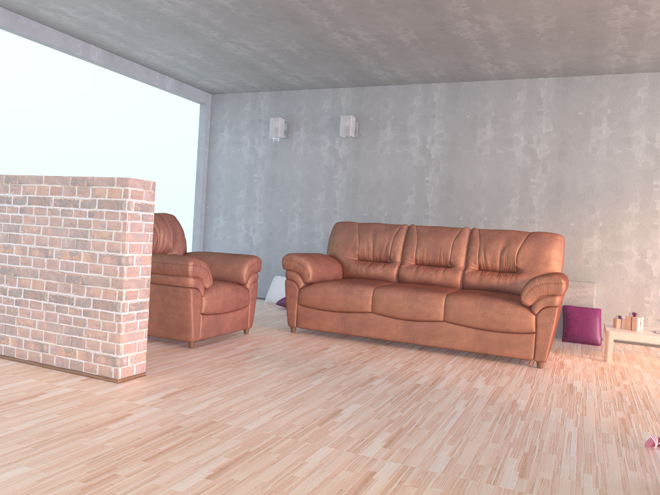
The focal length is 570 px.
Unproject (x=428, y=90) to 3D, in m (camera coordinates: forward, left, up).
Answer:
(6.00, -1.03, 1.65)

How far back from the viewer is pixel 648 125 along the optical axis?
5177mm

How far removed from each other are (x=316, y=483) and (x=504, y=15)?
3515 mm

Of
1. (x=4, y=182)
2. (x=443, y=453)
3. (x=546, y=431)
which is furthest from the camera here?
(x=4, y=182)

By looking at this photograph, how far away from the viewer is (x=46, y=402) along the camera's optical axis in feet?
8.42

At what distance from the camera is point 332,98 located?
6448mm

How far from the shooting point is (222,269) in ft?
14.6

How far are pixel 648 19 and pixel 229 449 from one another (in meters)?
3.97

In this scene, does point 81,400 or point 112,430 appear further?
point 81,400

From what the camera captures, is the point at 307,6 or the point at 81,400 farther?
the point at 307,6

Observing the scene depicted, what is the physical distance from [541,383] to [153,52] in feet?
14.8

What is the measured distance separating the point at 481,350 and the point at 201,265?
2052 mm

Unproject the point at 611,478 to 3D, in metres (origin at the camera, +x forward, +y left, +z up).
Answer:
(2.11, -1.04, -0.85)

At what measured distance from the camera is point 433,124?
5.98m

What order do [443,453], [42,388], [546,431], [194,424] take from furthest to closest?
[42,388] > [546,431] > [194,424] > [443,453]

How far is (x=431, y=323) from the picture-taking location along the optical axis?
4217 mm

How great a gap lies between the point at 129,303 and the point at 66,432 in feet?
2.82

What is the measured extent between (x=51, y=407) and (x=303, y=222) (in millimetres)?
4300

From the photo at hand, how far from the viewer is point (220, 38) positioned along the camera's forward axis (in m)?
4.97

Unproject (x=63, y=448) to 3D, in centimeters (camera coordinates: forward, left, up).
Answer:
(207, 96, -73)

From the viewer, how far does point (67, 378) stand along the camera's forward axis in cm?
297

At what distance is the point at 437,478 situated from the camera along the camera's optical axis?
6.60 ft

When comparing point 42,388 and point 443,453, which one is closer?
point 443,453
